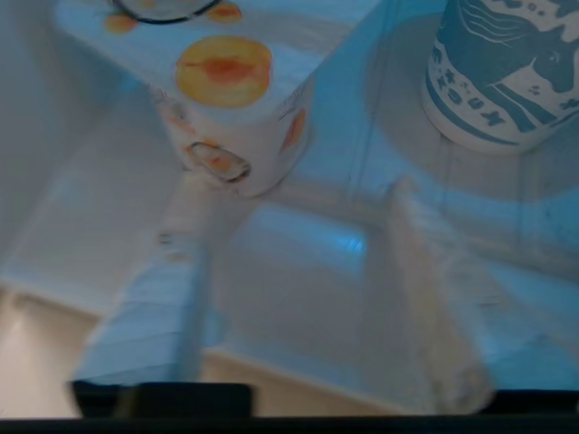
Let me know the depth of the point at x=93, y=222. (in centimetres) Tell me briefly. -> That's 17.0 cm.
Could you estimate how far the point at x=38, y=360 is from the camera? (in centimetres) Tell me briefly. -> I'd say 16.2 cm.
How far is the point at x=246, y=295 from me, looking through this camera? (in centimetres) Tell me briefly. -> Approximately 16.0 cm.
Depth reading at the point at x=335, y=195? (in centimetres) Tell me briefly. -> Maybe 17.7 cm.
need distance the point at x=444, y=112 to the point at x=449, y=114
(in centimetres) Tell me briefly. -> approx 0.3 cm
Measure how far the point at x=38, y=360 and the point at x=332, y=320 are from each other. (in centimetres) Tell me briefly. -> roughly 12.6 cm
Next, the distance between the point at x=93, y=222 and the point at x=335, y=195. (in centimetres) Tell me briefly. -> Looks like 10.8 cm.
